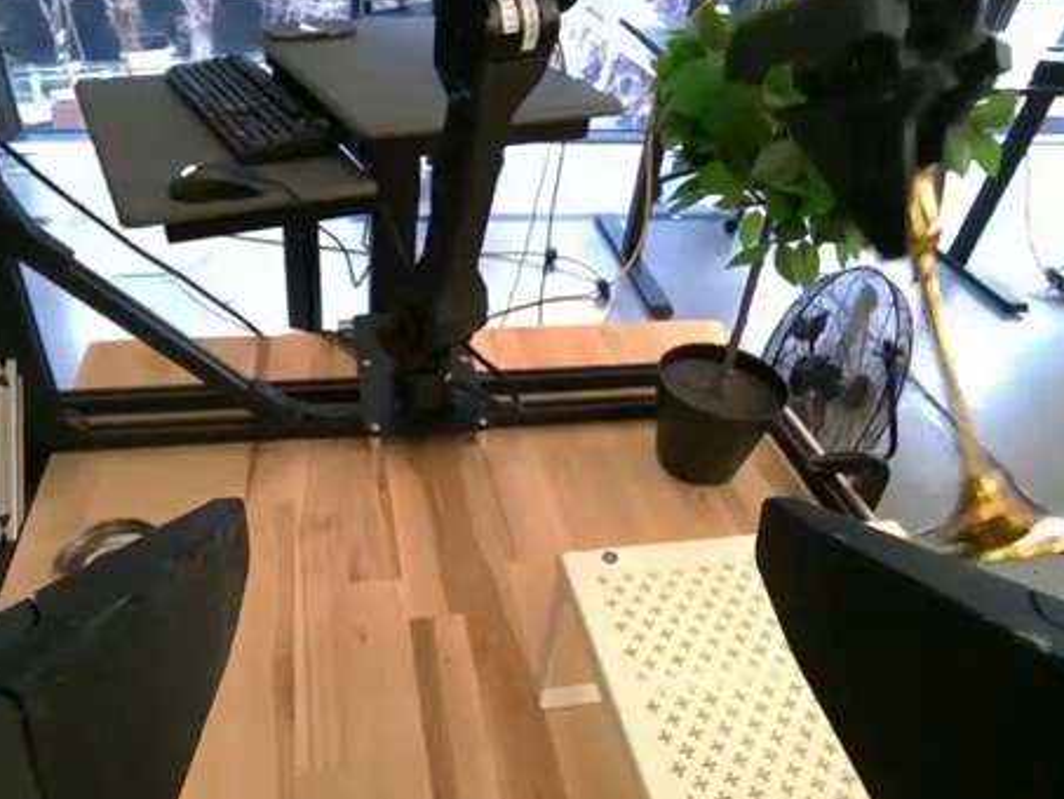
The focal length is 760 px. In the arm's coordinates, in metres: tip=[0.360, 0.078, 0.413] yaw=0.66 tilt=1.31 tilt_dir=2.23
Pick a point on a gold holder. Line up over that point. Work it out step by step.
Gold holder: at (999, 527)
Spot straight below the gripper: below the picture
Offset right in the picture ≈ 0.215 m
Offset up in the picture ≈ 0.140 m
Picture right, in the arm's axes = (cos(yaw), sin(yaw)) = (cos(0.66), sin(0.66)) = (0.790, 0.613)
Picture up, in the arm's axes = (-sin(yaw), cos(yaw)) = (-0.613, 0.790)
Move = offset right · picture right + offset up · picture up = 0.215 · (0.790, 0.613) + 0.140 · (-0.613, 0.790) = (0.084, 0.242) m
New position = tip + move = (0.360, 0.078) + (0.084, 0.242) = (0.444, 0.320) m
Distance to move = √(0.084² + 0.242²) = 0.256 m
Lined up to begin with (within 0.02 m)? 0.256 ≥ 0.02, so no
